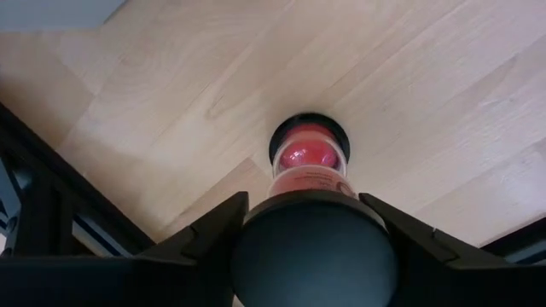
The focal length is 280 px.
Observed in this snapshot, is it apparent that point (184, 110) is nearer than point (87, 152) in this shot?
Yes

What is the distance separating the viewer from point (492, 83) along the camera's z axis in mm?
139

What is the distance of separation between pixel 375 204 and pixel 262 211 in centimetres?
4.4

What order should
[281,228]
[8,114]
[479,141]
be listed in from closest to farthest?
[281,228], [479,141], [8,114]

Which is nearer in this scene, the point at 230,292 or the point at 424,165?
the point at 230,292

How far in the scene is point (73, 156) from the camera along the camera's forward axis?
0.637 ft

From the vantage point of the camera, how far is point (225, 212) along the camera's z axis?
0.084m

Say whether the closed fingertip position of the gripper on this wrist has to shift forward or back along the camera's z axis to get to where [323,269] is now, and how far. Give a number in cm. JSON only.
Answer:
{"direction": "back", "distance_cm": 4.1}

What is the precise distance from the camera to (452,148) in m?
0.154

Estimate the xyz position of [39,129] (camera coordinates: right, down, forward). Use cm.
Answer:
(-16.4, -1.9, 19.0)

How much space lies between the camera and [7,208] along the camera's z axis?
171 mm

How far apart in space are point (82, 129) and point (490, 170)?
10.09 inches

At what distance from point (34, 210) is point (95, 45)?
0.109 meters

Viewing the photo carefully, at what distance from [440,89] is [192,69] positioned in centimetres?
13.7

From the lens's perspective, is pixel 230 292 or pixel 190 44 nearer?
pixel 230 292

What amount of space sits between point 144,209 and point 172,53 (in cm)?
11.3

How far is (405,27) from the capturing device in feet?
0.447

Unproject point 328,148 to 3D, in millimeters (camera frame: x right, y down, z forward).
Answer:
(28, -4, 149)

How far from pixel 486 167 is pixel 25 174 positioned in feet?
0.935

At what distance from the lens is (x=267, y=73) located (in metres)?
0.154

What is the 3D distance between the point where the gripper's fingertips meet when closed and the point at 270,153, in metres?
0.063

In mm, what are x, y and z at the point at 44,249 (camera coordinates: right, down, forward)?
(-138, 56, 163)

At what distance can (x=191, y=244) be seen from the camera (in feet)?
0.211

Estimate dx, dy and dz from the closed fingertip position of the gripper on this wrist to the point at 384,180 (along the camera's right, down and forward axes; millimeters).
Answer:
(56, -4, 57)

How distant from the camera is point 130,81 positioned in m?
0.168

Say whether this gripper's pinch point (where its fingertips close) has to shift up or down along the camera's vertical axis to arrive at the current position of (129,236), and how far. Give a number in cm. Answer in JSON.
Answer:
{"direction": "down", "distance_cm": 4.0}

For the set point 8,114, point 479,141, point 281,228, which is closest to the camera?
point 281,228
